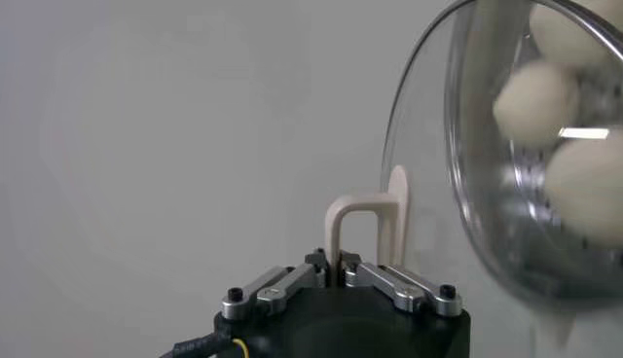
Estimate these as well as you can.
The distance from the camera to the point at (273,235) is 23.5 inches.
The distance from the camera to the point at (78,60) is 23.4 inches.
The distance from the camera to the point at (322,193) is 22.7 inches.
The distance from the camera to the point at (75,114) is 23.9 inches.
The distance from the camera to the point at (5,149) is 24.8 inches.
The distance from the camera to the point at (257,17) is 21.5 inches.
